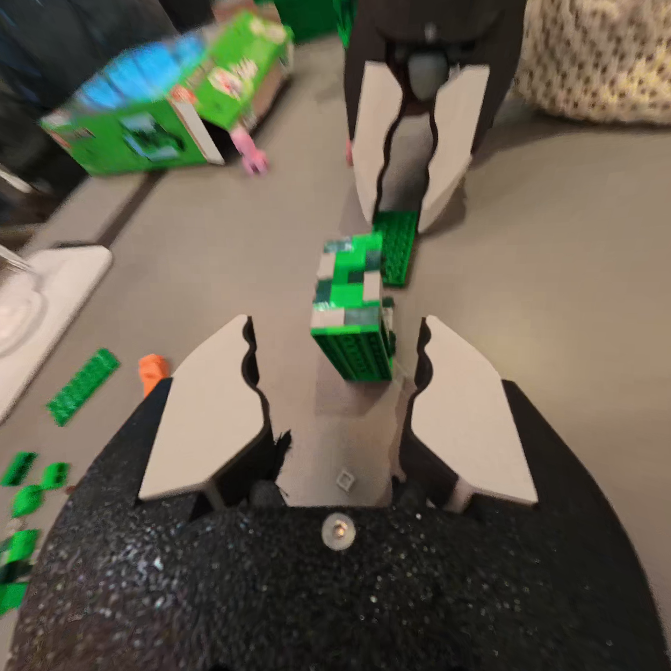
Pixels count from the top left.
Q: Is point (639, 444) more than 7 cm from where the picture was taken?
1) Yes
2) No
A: 1
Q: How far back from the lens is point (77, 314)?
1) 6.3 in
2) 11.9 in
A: 2
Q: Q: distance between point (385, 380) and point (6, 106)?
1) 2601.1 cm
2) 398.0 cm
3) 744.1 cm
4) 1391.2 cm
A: 2
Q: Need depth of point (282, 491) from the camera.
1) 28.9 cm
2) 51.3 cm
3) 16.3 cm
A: 3
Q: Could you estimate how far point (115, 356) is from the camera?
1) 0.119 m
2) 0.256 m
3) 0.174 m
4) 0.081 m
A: 2
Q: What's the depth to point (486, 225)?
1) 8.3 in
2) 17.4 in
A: 1
